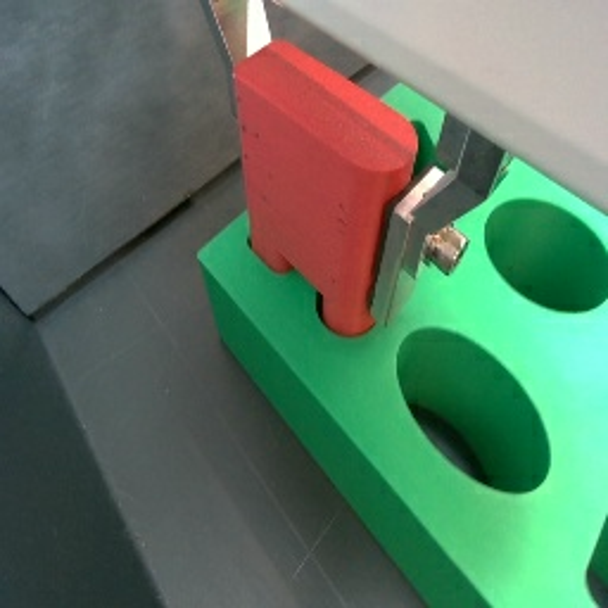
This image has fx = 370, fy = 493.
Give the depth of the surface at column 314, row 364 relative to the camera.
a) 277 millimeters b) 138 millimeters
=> b) 138 millimeters
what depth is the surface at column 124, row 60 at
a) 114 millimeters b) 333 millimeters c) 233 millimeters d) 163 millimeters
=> c) 233 millimeters
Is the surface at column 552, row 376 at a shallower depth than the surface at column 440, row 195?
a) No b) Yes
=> a) No
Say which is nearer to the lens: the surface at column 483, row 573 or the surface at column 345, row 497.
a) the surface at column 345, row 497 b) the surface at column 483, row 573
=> b) the surface at column 483, row 573
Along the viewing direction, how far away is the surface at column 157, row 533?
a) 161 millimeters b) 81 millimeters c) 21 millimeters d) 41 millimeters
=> a) 161 millimeters
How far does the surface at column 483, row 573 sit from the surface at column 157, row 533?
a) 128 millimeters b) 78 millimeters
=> a) 128 millimeters
